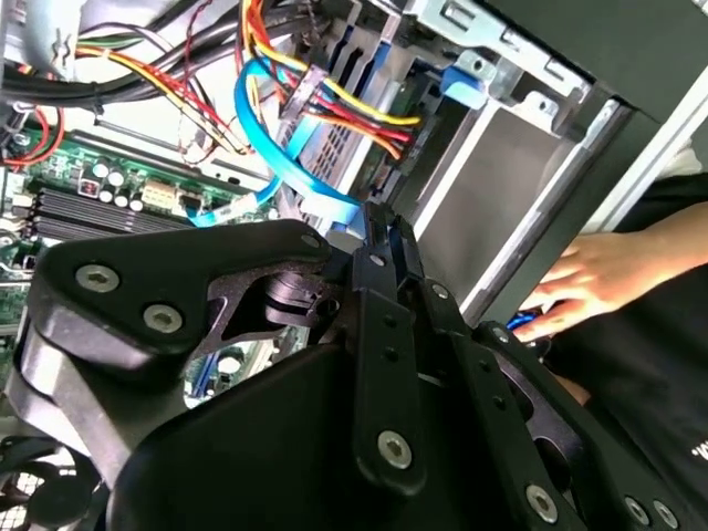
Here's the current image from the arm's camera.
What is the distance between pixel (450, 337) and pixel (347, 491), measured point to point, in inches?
About 1.9 in

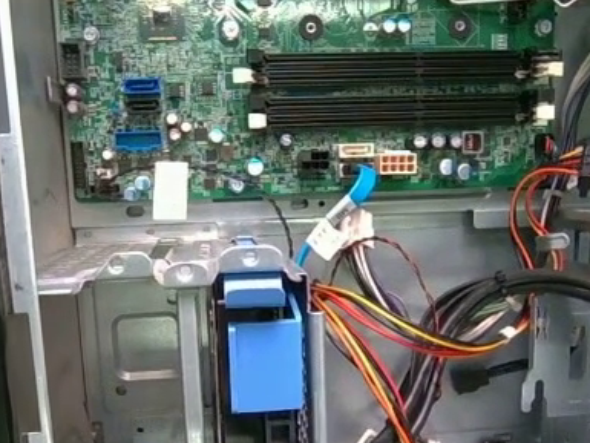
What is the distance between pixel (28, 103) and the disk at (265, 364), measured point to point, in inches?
About 6.0 in

